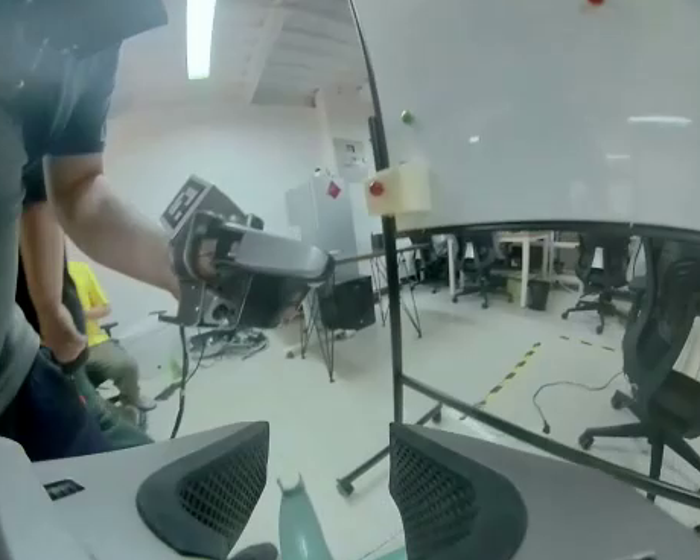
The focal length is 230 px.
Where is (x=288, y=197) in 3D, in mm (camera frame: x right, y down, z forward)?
(-837, -1168, 3079)

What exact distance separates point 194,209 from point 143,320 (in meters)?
3.050

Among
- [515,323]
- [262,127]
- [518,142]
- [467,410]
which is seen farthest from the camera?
[262,127]

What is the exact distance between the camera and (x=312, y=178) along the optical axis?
8.728 ft

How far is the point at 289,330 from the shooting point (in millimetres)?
2845

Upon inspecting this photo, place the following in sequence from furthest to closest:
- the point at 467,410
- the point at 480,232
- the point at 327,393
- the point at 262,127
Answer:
the point at 262,127
the point at 327,393
the point at 467,410
the point at 480,232

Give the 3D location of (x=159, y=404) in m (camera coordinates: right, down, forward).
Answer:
(-1.587, 1.010, 1.376)

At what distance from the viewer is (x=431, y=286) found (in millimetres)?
4071

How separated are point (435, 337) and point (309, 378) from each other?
123.8 centimetres

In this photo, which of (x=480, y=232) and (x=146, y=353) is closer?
(x=480, y=232)

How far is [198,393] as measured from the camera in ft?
5.066

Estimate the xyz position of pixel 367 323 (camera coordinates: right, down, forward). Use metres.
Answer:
(0.208, 0.503, 2.653)

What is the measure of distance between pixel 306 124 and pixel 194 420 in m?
4.080

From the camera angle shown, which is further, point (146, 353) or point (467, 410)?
point (146, 353)

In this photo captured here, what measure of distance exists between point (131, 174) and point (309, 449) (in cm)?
358.0

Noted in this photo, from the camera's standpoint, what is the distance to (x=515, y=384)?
1.216 meters

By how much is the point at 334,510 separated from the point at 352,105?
4814 mm

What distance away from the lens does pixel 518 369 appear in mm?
1358

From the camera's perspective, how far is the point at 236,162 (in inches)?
110.27

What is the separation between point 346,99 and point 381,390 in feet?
14.052

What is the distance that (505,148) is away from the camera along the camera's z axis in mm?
397

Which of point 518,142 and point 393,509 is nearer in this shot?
point 518,142

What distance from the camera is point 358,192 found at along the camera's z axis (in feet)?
11.978
